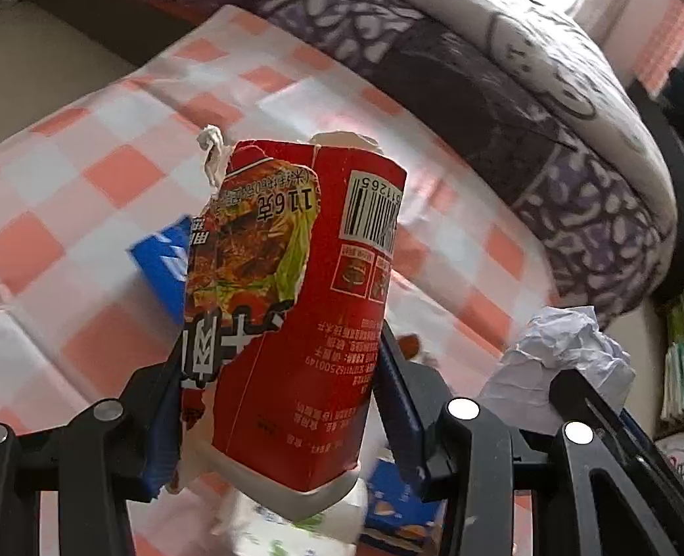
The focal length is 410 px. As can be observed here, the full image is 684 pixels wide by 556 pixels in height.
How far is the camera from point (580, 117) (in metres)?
0.493

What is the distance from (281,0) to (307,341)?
58.0 centimetres

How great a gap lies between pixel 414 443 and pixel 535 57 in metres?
0.607

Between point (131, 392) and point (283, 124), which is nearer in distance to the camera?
point (131, 392)

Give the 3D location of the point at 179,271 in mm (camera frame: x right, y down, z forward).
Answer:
(-104, -3, 247)

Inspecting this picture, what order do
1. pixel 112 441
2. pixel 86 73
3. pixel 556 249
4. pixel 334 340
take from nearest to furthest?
pixel 112 441 → pixel 334 340 → pixel 556 249 → pixel 86 73

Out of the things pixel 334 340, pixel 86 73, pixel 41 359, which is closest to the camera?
pixel 334 340

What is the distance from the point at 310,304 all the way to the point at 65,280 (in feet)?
0.796

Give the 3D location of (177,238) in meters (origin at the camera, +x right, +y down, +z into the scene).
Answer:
(-0.112, -0.026, 0.260)

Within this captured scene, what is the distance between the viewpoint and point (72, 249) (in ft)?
0.833

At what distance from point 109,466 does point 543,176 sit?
1.855ft

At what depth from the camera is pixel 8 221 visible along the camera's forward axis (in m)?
0.237

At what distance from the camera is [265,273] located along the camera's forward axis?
0.090 m

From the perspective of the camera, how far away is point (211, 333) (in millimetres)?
92

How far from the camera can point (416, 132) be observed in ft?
1.603

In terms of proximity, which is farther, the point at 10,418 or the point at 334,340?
the point at 10,418

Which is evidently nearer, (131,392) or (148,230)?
(131,392)

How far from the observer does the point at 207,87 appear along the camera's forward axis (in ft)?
1.253

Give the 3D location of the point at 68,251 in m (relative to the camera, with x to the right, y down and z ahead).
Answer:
(-0.202, -0.016, 0.252)

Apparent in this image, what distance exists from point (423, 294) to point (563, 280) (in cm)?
31.2

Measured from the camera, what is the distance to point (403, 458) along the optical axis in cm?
8.3

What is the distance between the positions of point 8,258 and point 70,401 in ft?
0.399

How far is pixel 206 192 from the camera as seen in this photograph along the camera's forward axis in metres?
0.327
